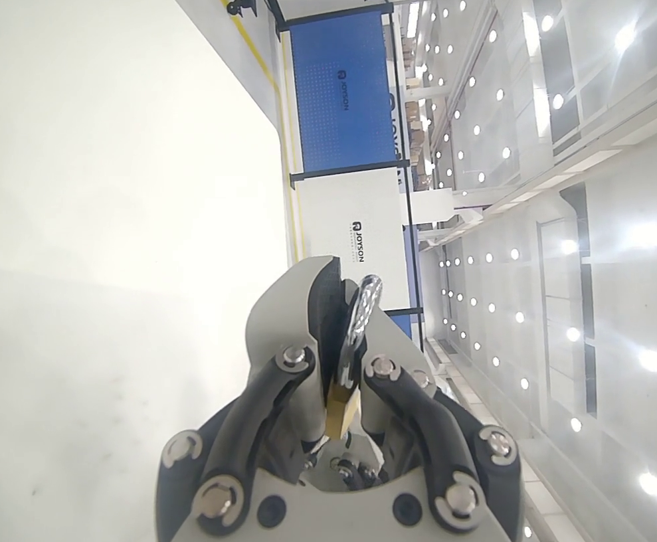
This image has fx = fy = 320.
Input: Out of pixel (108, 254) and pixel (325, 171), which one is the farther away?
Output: Pixel (325, 171)
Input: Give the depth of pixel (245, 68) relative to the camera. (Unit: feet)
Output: Roughly 7.9 ft
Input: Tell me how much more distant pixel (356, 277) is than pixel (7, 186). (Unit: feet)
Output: Roughly 9.9 ft
